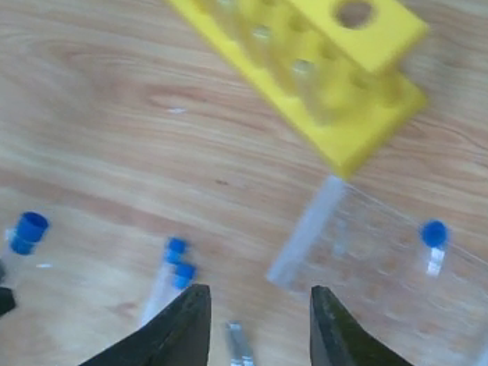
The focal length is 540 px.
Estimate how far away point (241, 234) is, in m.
0.373
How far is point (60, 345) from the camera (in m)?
0.385
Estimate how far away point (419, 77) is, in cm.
36.8
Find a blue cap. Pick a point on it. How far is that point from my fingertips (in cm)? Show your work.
Where the fingertips would meet: at (258, 298), depth ≈ 14.9 cm
Blue cap: at (31, 227), depth ≈ 24.7 cm
Forward = object depth - fingertip depth = 24.7 - 14.9 = 9.8 cm
Right of the fingertips ≈ -10.9 cm
Down from the fingertips ≈ -2.0 cm
Total distance = √(forward² + right² + down²) = √(9.8² + (-10.9)² + (-2.0)²) = 14.8 cm
